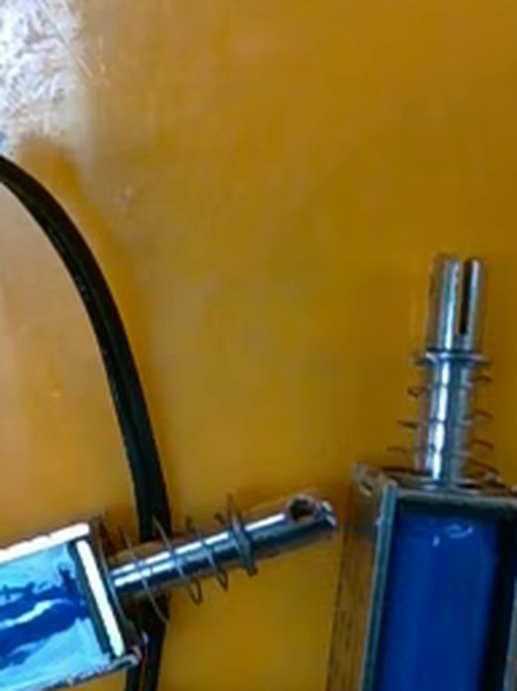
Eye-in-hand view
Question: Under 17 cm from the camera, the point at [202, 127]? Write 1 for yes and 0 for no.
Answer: 1

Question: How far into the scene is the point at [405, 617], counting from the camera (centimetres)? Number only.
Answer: 10.3

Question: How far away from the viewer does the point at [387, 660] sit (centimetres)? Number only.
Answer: 10.3

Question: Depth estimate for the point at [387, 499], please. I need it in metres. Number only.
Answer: 0.101

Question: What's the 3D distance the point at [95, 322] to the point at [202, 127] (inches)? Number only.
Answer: 0.9

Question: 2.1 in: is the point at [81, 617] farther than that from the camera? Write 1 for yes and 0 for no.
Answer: 1

